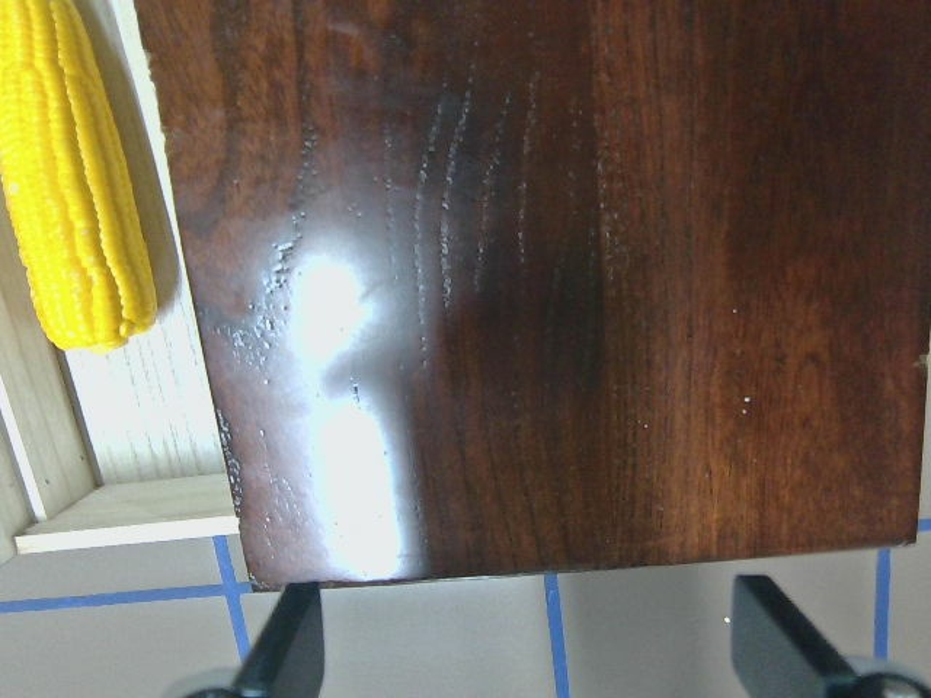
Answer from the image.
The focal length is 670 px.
- Which way is the corn near x=73, y=189 from the fingertips, left or right, and how far? Give it in cm. Just the number. Count left as positive.
= +17.7
- camera image wise should i go up or down to be aiming at the corn near x=73, y=189
= up
- Please estimate how far the corn near x=73, y=189 lies ahead of the gripper tips along its pointing axis. Give it in cm. Just the number.
= 13.0
